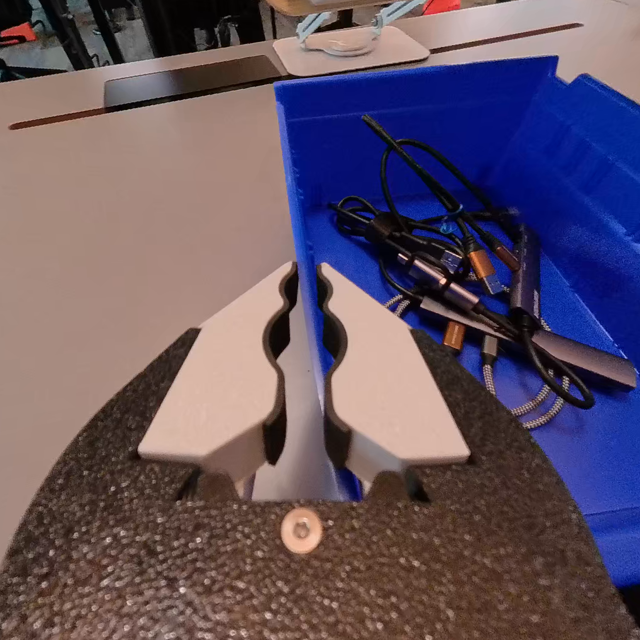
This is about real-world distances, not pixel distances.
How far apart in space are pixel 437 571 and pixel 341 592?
1.4cm

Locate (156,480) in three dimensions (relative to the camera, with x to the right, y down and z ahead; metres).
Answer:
(-0.030, 0.029, 0.061)

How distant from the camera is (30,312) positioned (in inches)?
9.58

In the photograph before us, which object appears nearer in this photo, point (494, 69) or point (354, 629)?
point (354, 629)

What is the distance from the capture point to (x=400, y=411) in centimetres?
7.5

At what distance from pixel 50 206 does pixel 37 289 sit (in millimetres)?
112

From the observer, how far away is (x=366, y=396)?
0.078 meters

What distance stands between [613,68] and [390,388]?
0.665 m

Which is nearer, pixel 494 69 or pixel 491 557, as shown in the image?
pixel 491 557

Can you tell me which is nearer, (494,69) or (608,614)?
(608,614)

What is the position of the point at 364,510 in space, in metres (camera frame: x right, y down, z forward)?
(0.007, 0.030, 0.055)

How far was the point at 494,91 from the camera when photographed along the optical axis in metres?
0.247

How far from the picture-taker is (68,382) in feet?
0.703

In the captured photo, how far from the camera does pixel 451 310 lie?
0.221 meters

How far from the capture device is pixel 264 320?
0.099 m

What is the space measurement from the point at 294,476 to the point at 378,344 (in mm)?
125

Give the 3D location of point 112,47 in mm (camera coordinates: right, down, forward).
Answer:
(-997, -1312, 1479)

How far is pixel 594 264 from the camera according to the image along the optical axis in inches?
8.82

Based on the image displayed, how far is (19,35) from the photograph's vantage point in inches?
91.75

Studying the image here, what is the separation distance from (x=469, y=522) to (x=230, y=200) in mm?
321

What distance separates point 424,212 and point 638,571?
9.75 inches
